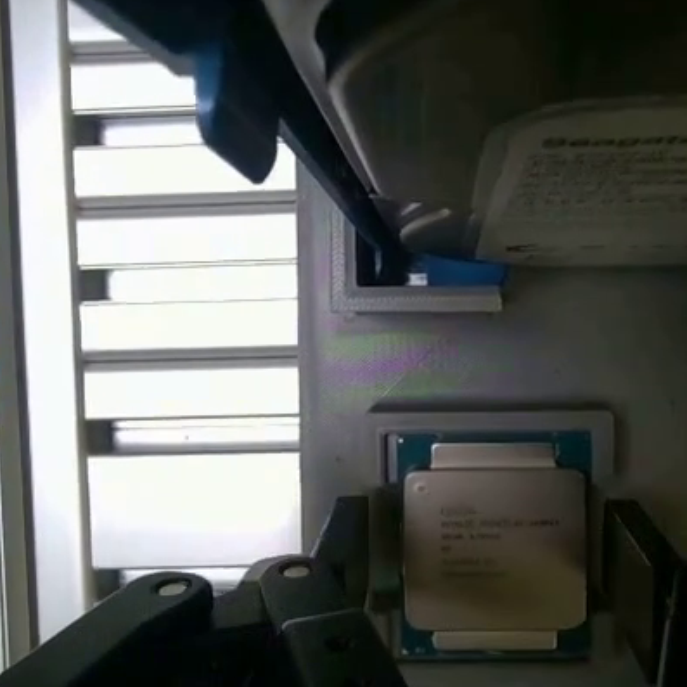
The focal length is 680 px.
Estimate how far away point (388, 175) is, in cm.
6.7
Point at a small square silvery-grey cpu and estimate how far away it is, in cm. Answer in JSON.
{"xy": [497, 525], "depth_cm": 15.5}
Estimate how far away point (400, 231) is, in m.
0.111
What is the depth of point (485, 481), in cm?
15.6
